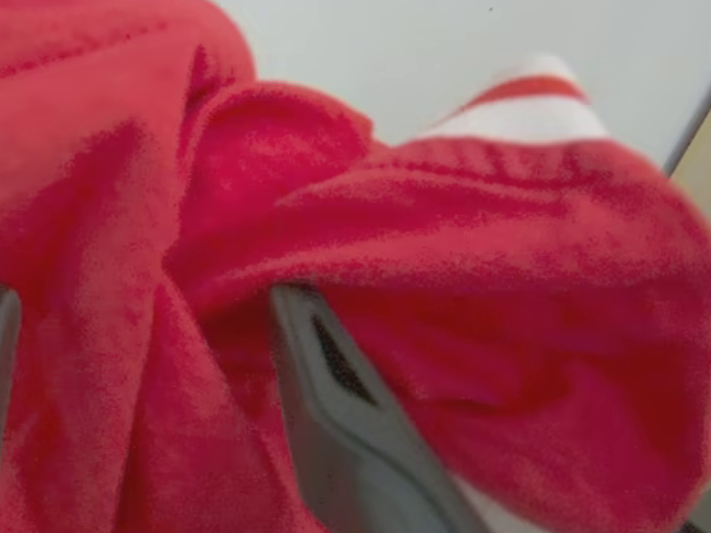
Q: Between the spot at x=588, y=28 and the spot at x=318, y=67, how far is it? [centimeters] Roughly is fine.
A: About 55 cm apart.
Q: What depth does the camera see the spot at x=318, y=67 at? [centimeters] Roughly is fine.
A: Approximately 86 cm.
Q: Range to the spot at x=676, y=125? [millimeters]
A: About 1734 mm from the camera.
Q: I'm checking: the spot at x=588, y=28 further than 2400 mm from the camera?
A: no
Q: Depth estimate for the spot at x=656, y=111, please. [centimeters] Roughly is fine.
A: Somewhere near 161 cm.
